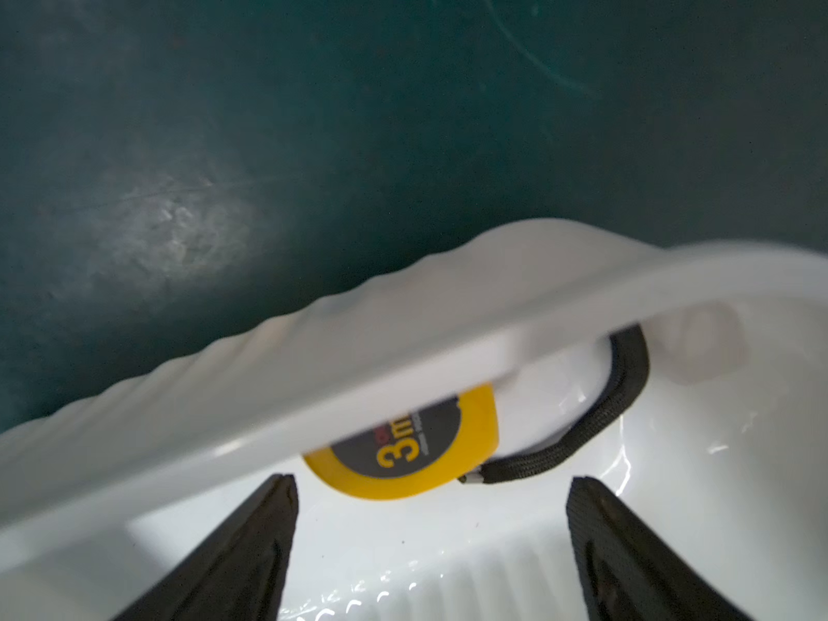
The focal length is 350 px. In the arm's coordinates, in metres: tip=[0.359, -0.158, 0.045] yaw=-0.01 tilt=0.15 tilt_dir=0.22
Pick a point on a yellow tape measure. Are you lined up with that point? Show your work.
Yellow tape measure: pixel (403, 457)
Going straight down, the gripper lands at: (430, 475)
Offset right in the image ≈ -0.008 m
Offset up in the image ≈ 0.008 m
Image right, in the arm's axes = (cos(yaw), sin(yaw)) = (cos(-0.01), sin(-0.01)) = (1.000, -0.010)
Image up, in the arm's axes = (-sin(yaw), cos(yaw)) = (0.010, 1.000)
Move = offset right × image right + offset up × image up = -0.008 × (1.000, -0.010) + 0.008 × (0.010, 1.000) = (-0.008, 0.008) m
Goal = tip + move = (0.359, -0.158) + (-0.008, 0.008) = (0.351, -0.150) m
Length of the move = √((-0.008)² + 0.008²) = 0.011 m
Lined up (within 0.02 m)? 0.011 < 0.02, so yes
